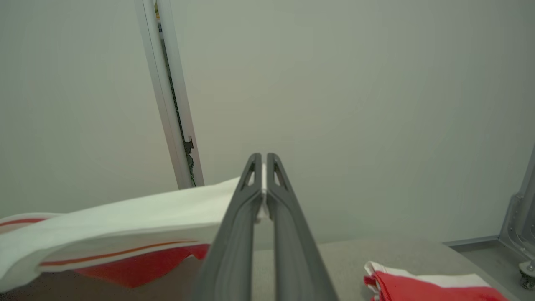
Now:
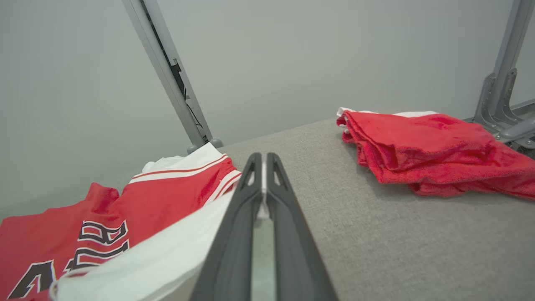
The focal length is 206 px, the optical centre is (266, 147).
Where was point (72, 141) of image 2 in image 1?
[61, 197]
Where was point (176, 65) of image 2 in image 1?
[190, 142]
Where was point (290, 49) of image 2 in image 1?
[308, 144]
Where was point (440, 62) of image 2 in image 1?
[464, 176]
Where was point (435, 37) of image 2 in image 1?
[459, 152]
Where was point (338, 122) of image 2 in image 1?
[367, 280]
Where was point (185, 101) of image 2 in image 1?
[192, 179]
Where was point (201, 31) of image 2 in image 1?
[222, 116]
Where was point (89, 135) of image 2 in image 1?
[80, 195]
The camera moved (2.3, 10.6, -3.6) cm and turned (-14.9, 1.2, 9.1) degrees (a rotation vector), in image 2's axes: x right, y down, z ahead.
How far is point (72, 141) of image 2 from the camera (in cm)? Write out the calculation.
Match in image 1: (61, 197)
Lens distortion: too large to triangulate
Depth ≈ 60.9 cm
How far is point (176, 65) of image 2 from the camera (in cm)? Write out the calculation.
Match in image 1: (190, 142)
Lens distortion: small
Corrected for the turn = (190, 142) rotated by (14.9, -1.2, -9.1) degrees = (178, 100)
Disparity in y = 100 - 65 = 35 px
Pixels from centre = 100 - 147 = -47 px
Depth = (focal length × move down - pixels from centre × move ahead) / disparity = (206 × 10.6 - (-47) × (-3.6)) / 35 = (2183.6 - 169.2) / 35 = 2014.4 / 35 = 57.6 cm
